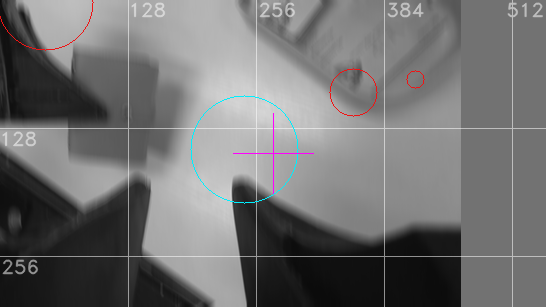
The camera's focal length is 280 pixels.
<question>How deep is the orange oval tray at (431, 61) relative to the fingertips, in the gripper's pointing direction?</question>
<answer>12 centimetres.</answer>
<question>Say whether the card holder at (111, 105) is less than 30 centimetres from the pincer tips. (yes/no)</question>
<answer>Yes.</answer>
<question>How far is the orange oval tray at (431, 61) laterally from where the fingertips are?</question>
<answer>Right 19 centimetres.</answer>
